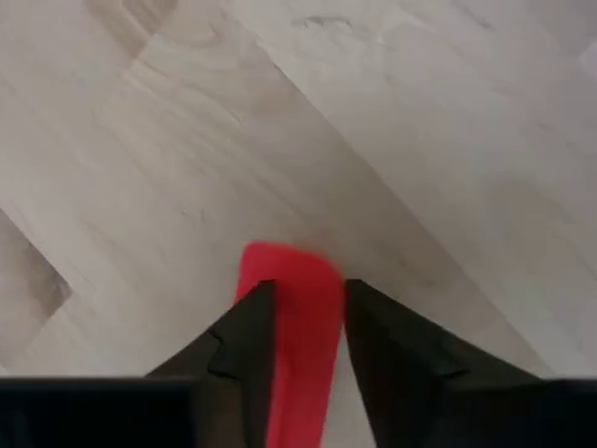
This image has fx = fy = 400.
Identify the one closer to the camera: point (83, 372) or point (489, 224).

Point (489, 224).

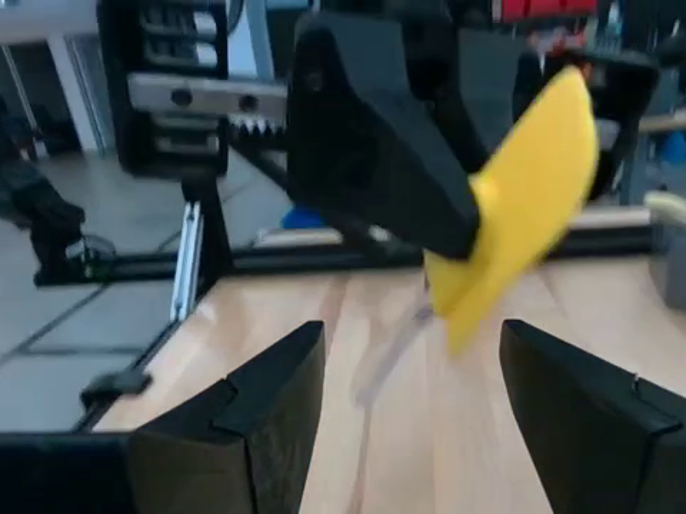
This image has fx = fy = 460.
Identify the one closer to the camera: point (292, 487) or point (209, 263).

Point (292, 487).

